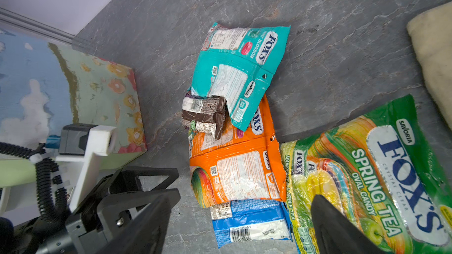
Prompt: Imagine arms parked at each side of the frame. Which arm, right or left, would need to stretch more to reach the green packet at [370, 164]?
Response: Left.

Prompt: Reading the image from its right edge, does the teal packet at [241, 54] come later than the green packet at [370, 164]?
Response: Yes.

